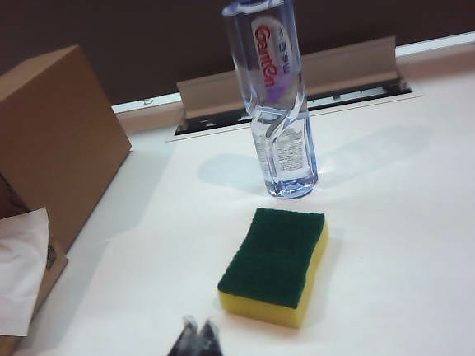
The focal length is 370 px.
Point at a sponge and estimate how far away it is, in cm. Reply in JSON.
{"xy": [265, 285], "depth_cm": 29.8}
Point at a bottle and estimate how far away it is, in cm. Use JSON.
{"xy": [259, 20], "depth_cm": 30.5}
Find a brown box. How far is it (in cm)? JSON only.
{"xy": [48, 145], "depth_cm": 43.0}
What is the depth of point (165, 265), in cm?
38.3
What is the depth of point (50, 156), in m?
0.430
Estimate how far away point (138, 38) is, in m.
0.644
